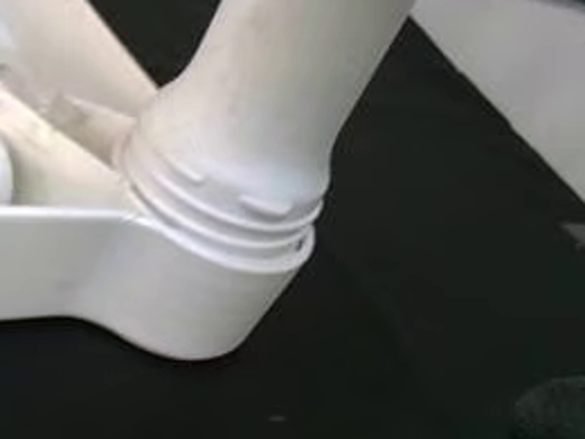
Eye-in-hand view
What's the depth of the point located at column 223, row 199 in this frame in millimeters? No need to be exact. -> About 208 mm.
I want to know how far point column 95, row 278 is from the camera. (Unit: millimeters) No need to be exact. -> About 213 mm.
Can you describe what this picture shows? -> A close-up shows a thick white tube-like piece with ridges at its end, set at an angle into the rounded end of another white part, against a dark surface.
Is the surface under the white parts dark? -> Yes, it's black.
